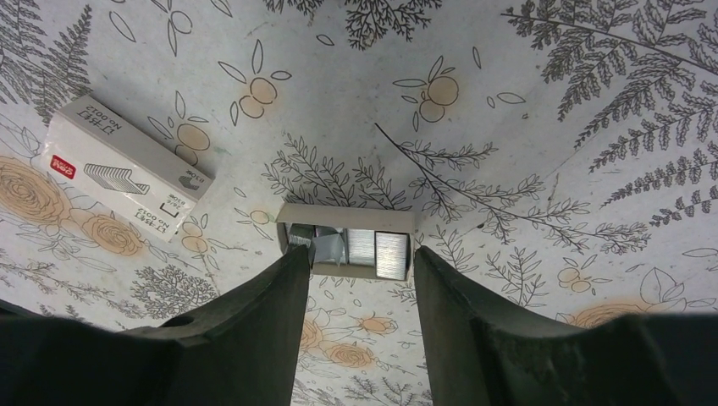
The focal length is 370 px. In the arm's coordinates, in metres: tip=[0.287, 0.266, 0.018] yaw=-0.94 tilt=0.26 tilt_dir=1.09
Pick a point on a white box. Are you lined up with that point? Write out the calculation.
White box: pixel (103, 156)
Where the gripper would land: (361, 244)
Offset right in the image ≈ -0.093 m
Offset up in the image ≈ 0.041 m
Image right, in the arm's axes = (cos(yaw), sin(yaw)) = (cos(-0.94), sin(-0.94)) = (0.590, -0.808)
Image up, in the arm's axes = (-sin(yaw), cos(yaw)) = (0.808, 0.590)
Move = offset right * image right + offset up * image up = -0.093 * (0.590, -0.808) + 0.041 * (0.808, 0.590) = (-0.022, 0.099) m
Goal = tip + move = (0.287, 0.266) + (-0.022, 0.099) = (0.265, 0.365) m
Length of the move = sqrt((-0.022)^2 + 0.099^2) = 0.101 m
Lined up (within 0.02 m)? 0.101 >= 0.02, so no
